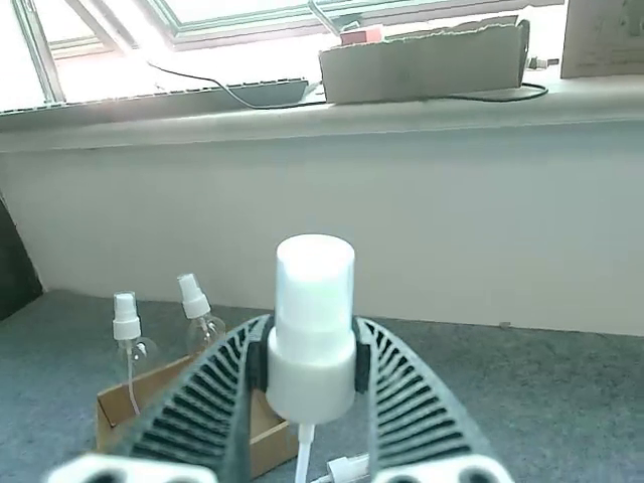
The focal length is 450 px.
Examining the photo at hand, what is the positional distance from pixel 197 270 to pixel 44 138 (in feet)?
0.819

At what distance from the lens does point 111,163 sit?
1.949ft

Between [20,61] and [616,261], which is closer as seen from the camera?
[616,261]

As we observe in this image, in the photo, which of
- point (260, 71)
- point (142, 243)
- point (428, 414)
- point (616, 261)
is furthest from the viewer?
point (260, 71)

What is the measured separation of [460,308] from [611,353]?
0.154 m

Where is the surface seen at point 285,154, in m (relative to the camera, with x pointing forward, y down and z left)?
(0.509, -0.098, 0.054)

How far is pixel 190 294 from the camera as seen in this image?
421mm

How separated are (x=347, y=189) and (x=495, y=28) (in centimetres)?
21.6

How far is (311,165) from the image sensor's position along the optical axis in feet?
1.658

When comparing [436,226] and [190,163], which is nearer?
[436,226]

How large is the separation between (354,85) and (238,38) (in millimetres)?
650

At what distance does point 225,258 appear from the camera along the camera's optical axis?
608mm

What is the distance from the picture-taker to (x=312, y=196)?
524 mm

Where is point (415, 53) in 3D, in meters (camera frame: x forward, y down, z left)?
(0.390, -0.161, -0.070)

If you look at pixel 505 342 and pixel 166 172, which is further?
pixel 166 172

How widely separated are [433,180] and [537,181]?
0.325 feet

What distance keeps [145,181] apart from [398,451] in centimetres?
58.0

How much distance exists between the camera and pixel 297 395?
115 millimetres

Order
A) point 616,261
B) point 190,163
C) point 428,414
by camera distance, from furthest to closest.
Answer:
point 190,163 > point 616,261 > point 428,414

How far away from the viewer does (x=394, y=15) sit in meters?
0.857

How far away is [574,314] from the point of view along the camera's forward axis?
49.2 cm

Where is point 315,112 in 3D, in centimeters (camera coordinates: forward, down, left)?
(43.9, -12.5, 1.7)

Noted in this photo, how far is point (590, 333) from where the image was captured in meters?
0.492
